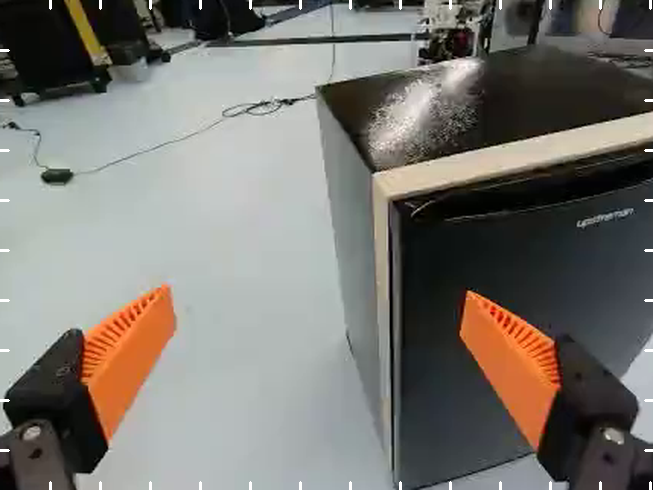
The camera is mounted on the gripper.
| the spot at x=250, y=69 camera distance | 3.67 m |
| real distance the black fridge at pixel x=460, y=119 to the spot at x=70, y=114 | 3.80 m |
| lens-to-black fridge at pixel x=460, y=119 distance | 0.49 m |
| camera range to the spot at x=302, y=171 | 1.99 m |
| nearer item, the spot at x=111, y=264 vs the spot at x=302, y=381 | The spot at x=302, y=381 |
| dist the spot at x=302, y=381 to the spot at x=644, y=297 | 0.83 m |
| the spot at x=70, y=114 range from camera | 3.16 m |
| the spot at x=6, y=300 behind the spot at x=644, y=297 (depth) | 0.90 m |
